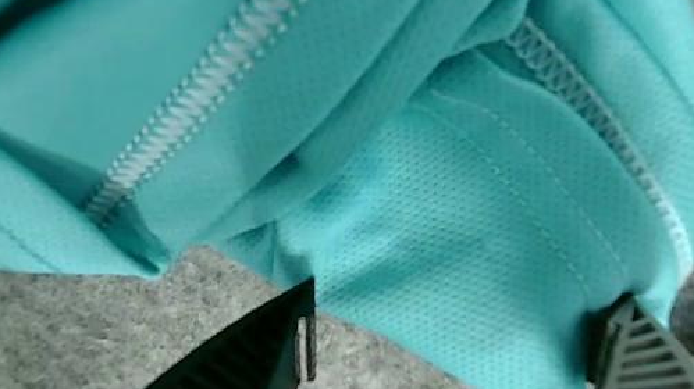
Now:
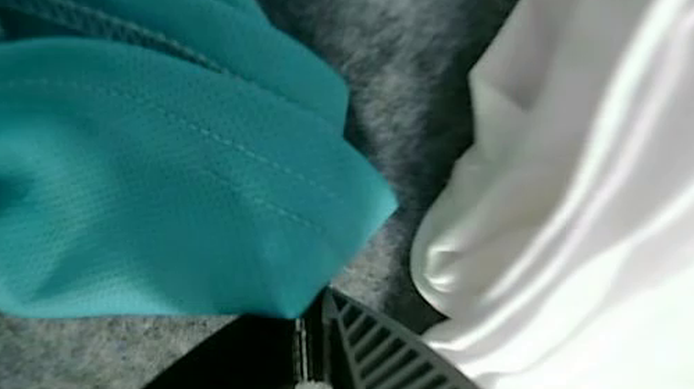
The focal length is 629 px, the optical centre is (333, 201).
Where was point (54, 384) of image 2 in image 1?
hidden
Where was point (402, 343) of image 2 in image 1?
on the gripper
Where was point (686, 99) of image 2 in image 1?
out of view
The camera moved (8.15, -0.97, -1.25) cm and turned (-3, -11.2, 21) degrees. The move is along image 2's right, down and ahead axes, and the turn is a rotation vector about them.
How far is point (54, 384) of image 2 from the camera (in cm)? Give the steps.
Same point in image 1: hidden, so can't triangulate
Depth ≈ 15.2 cm
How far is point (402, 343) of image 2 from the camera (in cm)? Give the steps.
Same point in image 1: it moves with the camera, so can't triangulate
Depth ≈ 11.2 cm
